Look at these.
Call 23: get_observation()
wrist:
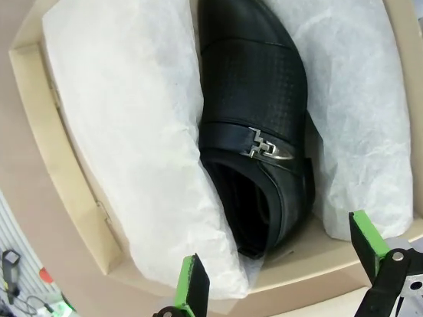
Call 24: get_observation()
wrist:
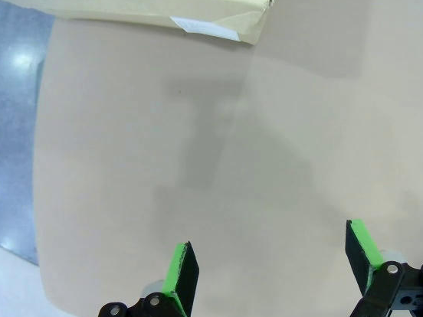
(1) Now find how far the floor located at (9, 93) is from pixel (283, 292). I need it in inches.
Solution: 63.1 inches
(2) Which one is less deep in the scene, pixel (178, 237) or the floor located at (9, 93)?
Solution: pixel (178, 237)
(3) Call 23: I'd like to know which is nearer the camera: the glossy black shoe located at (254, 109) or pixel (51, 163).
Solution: the glossy black shoe located at (254, 109)
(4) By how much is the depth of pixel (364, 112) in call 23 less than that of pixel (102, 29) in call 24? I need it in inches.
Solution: 2.0 inches
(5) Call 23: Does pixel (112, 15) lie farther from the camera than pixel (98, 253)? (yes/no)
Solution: no
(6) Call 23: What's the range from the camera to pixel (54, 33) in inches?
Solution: 9.5 inches
